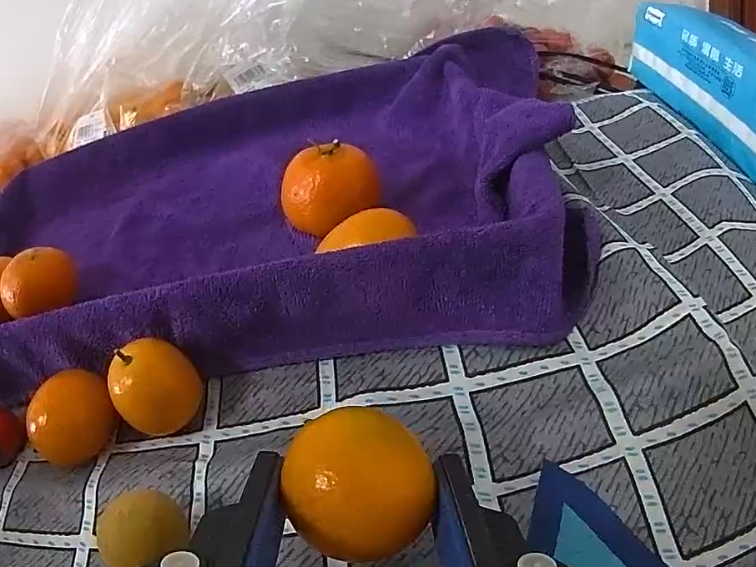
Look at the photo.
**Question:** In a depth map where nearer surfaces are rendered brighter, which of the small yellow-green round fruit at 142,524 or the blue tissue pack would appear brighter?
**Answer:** the small yellow-green round fruit

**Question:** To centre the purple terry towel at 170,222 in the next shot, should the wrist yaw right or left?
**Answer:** left

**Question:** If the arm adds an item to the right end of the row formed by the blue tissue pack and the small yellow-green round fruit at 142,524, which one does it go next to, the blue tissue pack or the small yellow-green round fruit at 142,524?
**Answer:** the blue tissue pack

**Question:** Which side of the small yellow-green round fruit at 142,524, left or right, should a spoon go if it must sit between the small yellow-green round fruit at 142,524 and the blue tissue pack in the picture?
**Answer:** right

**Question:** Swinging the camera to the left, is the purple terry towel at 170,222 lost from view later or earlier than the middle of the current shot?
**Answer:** later

